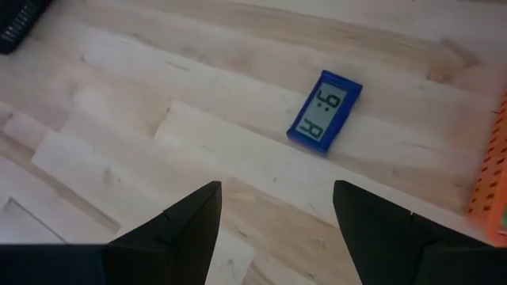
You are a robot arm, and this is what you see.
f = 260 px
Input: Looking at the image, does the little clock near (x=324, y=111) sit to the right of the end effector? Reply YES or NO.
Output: YES.
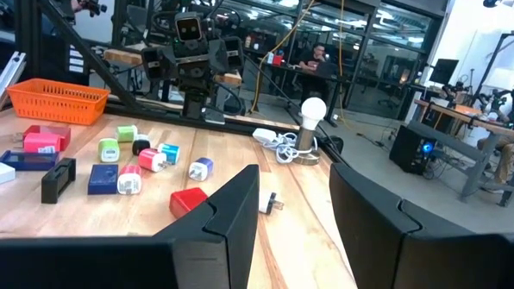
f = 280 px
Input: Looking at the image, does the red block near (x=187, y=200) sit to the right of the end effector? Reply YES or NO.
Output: NO.
